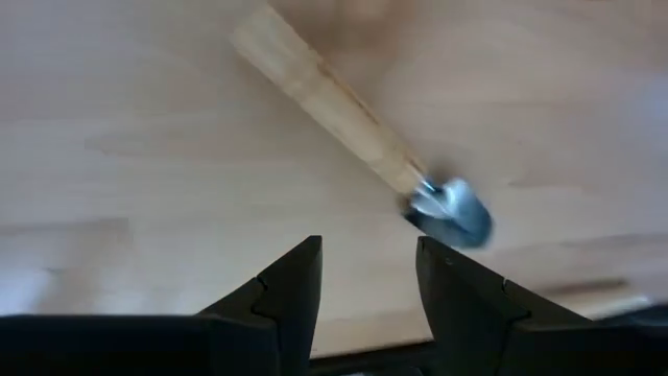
lateral delta fingertips to the wooden tool handle near [267, 42]
Round it. Write numbers in words.
=> Three centimetres left.
lateral delta fingertips to the trowel near [444, 209]
Round it. Write numbers in words.
=> Four centimetres right.
Up or down in the image to point at the wooden tool handle near [267, 42]?
=> Up.
